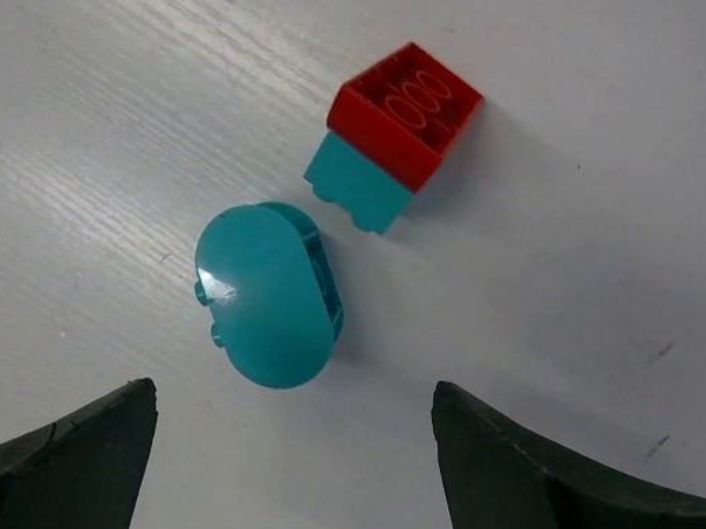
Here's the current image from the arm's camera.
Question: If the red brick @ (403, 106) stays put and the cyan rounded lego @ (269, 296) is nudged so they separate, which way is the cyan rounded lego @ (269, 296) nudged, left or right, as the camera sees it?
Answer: left

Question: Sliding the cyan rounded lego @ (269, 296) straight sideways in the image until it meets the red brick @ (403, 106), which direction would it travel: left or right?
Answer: right

